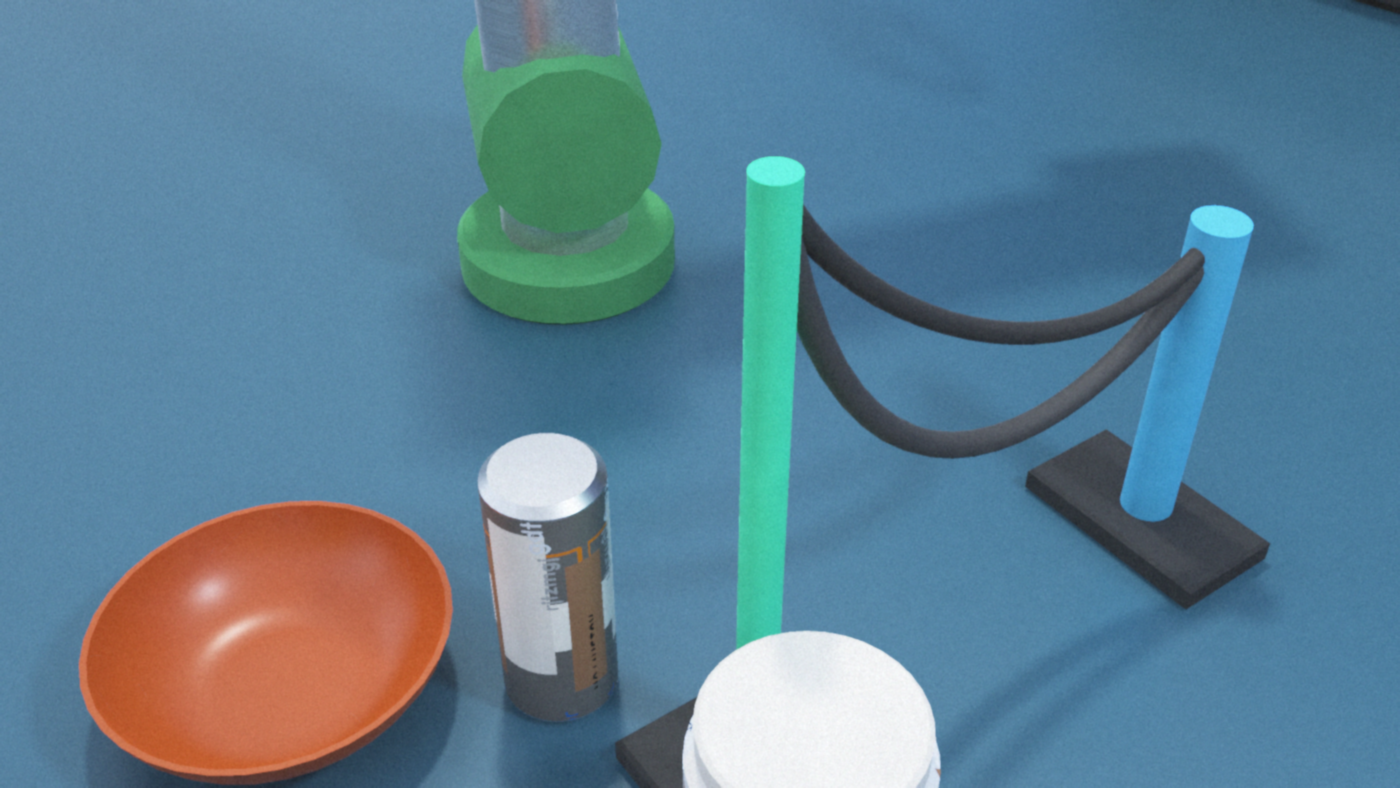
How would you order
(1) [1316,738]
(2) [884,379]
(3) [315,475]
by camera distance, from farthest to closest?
(2) [884,379] → (3) [315,475] → (1) [1316,738]

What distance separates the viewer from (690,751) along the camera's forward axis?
1.623 ft

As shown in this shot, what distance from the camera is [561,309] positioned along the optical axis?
0.876m

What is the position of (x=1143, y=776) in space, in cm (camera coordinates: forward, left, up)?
(62.5, -19.5, -16.8)

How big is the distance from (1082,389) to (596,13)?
1.165 ft

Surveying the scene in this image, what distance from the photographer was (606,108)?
0.811 meters

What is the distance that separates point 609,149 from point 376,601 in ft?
0.978

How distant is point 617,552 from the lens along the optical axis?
0.733 metres

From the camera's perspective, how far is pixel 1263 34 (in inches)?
47.94

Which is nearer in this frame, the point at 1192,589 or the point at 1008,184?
the point at 1192,589

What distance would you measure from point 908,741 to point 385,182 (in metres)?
0.679

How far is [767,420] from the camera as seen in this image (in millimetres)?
502

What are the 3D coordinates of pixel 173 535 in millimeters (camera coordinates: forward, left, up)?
(743, 275, -74)

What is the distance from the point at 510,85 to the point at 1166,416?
1.297ft

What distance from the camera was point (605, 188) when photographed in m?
0.843

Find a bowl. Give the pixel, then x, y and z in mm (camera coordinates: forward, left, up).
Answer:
(266, 642), at (680, 208, -119)

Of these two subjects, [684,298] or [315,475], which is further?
[684,298]

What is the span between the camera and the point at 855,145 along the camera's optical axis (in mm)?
1067
